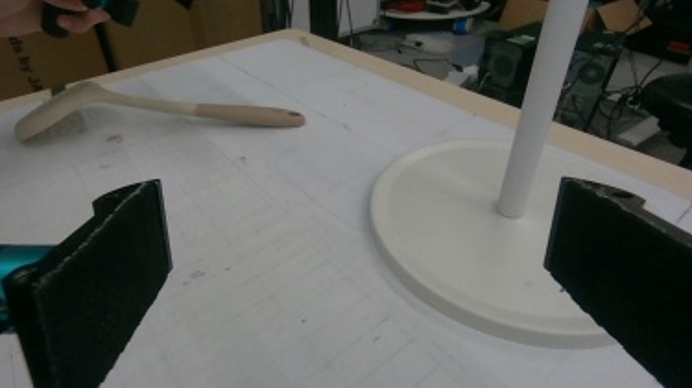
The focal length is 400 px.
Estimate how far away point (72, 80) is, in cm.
177.0
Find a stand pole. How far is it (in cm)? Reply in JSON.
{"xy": [541, 85], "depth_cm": 23.7}
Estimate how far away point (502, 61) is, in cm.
155.3
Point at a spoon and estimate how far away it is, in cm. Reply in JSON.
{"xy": [163, 109], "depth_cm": 45.5}
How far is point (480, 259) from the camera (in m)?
0.258
